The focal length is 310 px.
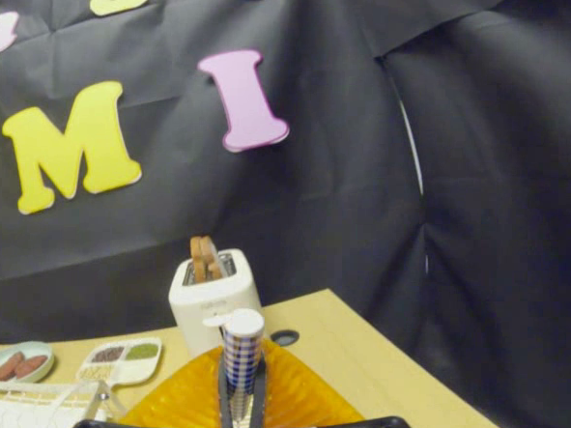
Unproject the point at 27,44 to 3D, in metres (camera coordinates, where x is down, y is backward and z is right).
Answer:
(-0.585, -0.516, -0.708)

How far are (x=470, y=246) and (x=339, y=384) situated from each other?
1.754 feet

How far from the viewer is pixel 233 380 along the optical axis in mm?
100

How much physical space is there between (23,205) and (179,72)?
1.815 feet

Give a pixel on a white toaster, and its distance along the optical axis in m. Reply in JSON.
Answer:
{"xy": [213, 300], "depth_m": 0.385}

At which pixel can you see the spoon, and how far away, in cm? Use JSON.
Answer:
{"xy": [242, 352], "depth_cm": 9.6}

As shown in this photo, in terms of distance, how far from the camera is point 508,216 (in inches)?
21.58

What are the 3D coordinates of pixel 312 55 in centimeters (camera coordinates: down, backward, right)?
(-49.6, -74.7, 8.9)

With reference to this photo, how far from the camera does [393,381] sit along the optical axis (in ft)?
1.130

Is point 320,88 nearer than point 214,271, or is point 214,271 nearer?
point 214,271

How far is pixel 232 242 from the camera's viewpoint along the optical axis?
743mm

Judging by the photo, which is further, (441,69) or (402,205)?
(402,205)

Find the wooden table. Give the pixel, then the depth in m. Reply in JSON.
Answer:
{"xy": [388, 381], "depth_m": 0.347}

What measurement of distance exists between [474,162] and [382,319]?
0.581 m

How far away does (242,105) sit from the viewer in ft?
2.356

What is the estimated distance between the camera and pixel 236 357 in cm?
9.7

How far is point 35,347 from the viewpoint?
18.90 inches

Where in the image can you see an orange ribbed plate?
(297, 398)

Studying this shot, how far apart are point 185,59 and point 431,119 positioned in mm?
645

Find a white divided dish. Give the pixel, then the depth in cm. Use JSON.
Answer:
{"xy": [120, 360], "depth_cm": 45.7}

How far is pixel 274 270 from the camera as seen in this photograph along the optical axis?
77.8cm

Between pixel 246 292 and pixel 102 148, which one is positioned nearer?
pixel 246 292
